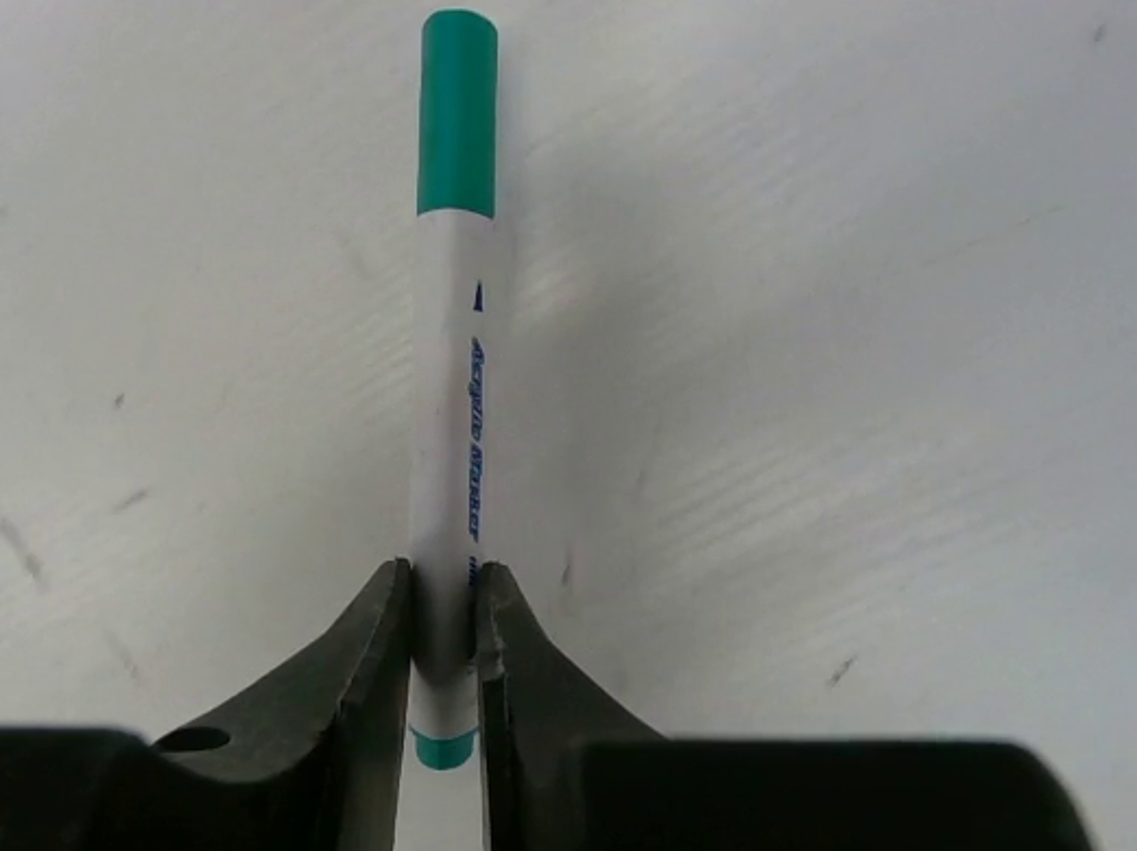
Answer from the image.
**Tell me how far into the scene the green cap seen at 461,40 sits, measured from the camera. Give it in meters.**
Roughly 0.130 m from the viewpoint.

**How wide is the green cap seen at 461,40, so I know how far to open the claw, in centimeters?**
Just about 1.1 cm.

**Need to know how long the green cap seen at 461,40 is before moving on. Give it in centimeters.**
Roughly 3.0 cm.

